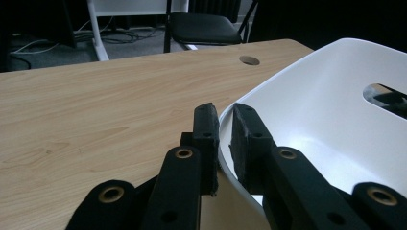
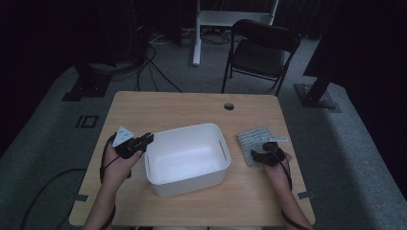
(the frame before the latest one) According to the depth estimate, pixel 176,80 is 0.387 metres from the camera.
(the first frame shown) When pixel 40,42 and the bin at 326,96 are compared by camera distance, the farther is pixel 40,42.
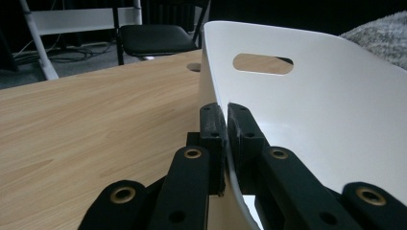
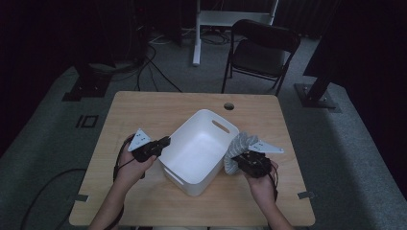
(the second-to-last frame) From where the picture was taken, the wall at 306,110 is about 0.301 metres away.
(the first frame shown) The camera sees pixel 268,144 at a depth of 0.076 metres.
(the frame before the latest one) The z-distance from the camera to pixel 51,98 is 0.331 metres.
